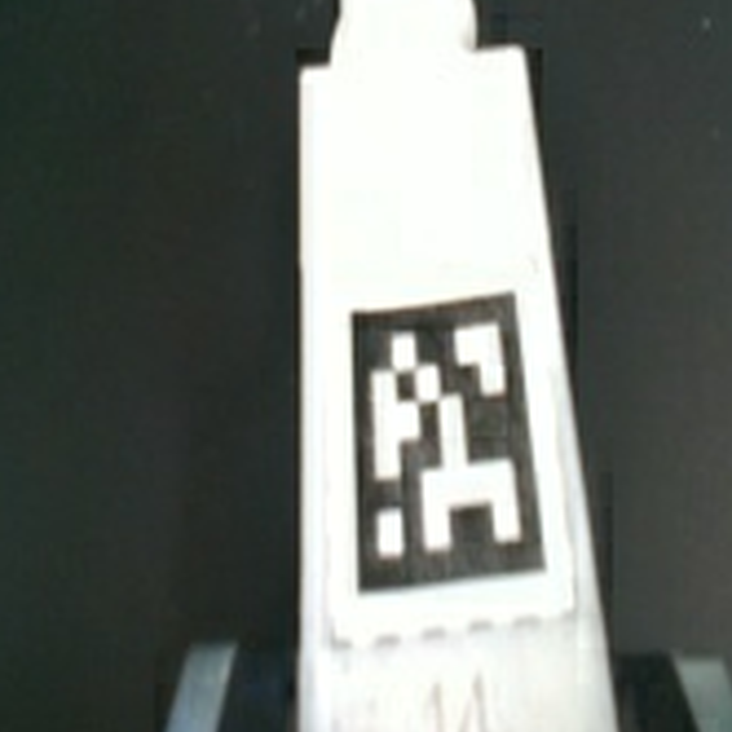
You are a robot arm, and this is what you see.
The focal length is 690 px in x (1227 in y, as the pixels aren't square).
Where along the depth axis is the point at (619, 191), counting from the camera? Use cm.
Around 12 cm.
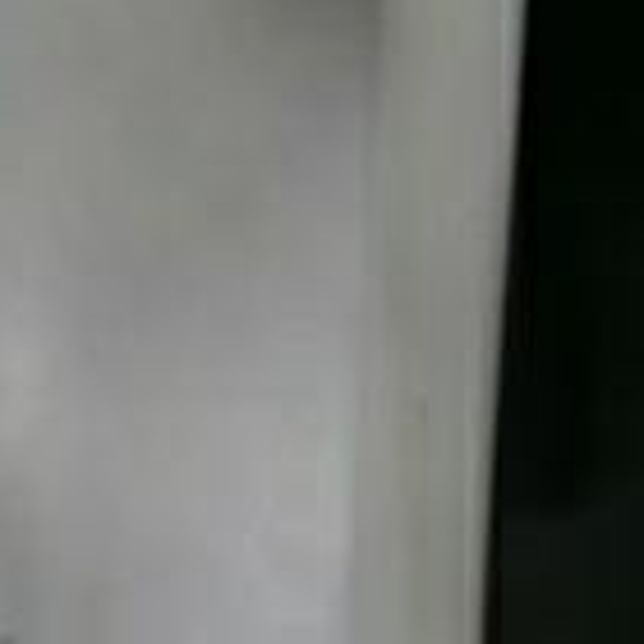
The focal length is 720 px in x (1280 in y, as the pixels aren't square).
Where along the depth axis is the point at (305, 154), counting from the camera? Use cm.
Around 9 cm.
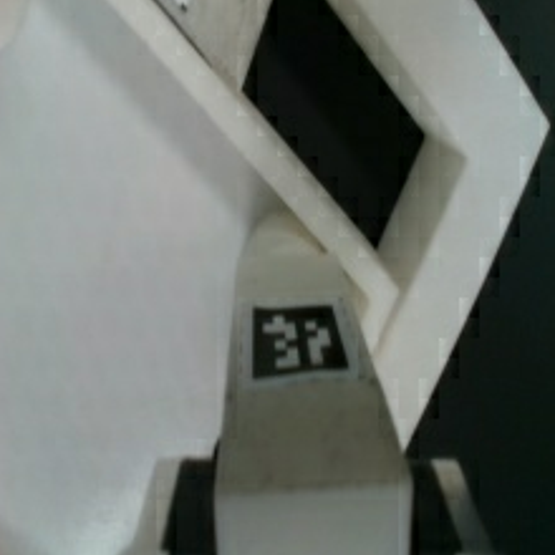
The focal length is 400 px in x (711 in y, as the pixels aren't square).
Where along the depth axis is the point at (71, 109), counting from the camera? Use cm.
Around 13 cm.
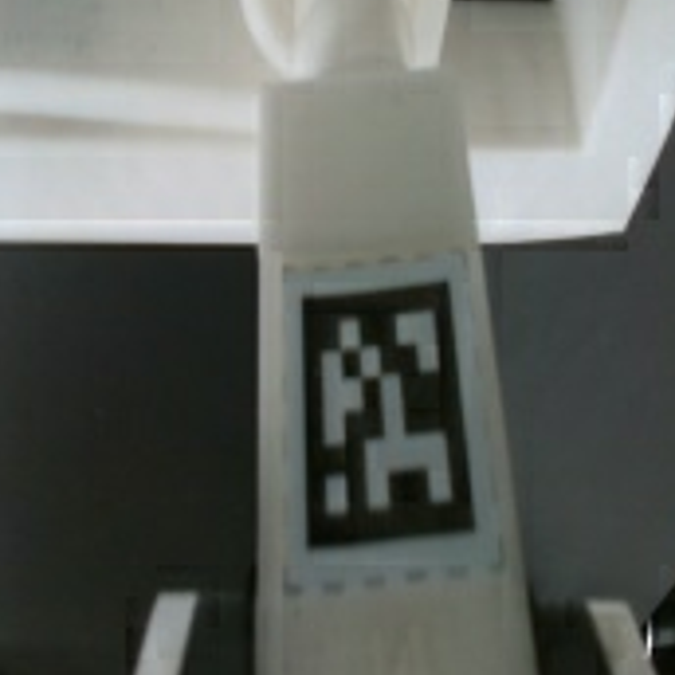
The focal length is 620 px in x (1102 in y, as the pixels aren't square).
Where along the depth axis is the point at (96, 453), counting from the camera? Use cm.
Around 27 cm.
